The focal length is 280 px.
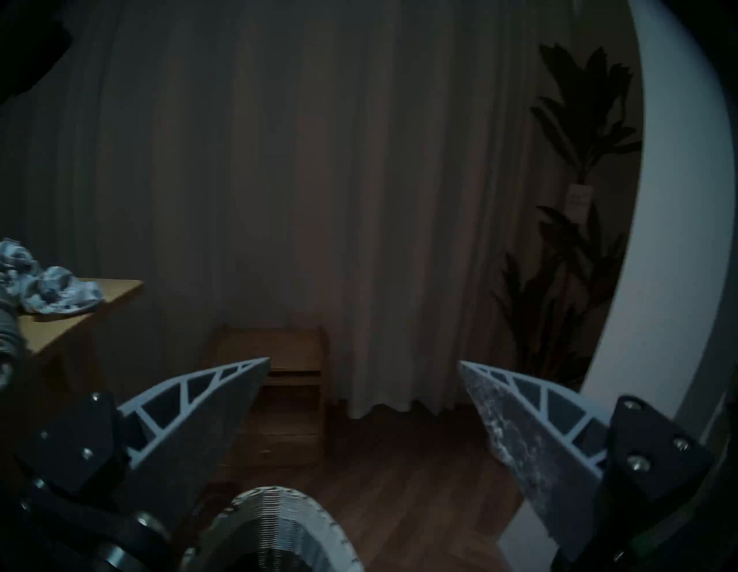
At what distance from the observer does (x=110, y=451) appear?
0.042 metres

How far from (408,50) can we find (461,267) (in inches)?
32.21

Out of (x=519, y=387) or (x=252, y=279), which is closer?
(x=519, y=387)

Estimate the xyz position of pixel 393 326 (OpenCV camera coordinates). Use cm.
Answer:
(12.0, 17.7, 116.6)

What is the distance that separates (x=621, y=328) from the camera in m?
0.465

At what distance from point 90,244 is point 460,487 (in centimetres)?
157.7

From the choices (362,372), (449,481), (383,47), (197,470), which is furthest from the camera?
(362,372)

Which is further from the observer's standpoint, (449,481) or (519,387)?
(449,481)

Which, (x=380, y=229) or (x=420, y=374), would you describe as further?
(x=420, y=374)

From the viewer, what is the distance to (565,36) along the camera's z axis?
94.5 cm

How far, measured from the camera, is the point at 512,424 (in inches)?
2.95

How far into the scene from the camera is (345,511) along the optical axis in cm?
81.2

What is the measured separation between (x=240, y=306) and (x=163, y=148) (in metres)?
0.621

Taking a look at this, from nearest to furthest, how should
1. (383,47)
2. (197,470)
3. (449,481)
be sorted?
(197,470) → (383,47) → (449,481)

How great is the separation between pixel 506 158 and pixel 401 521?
1347mm

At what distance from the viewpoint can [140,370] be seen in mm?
1003

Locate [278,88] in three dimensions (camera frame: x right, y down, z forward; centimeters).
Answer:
(-28.9, -65.7, 87.1)

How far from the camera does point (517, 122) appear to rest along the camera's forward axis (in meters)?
1.011

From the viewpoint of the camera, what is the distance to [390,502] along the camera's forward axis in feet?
2.794

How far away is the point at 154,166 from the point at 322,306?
30.80 inches

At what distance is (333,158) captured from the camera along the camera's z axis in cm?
97.4

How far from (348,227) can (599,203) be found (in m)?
1.059

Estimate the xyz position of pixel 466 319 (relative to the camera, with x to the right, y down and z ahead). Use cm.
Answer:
(44.2, 15.7, 119.7)
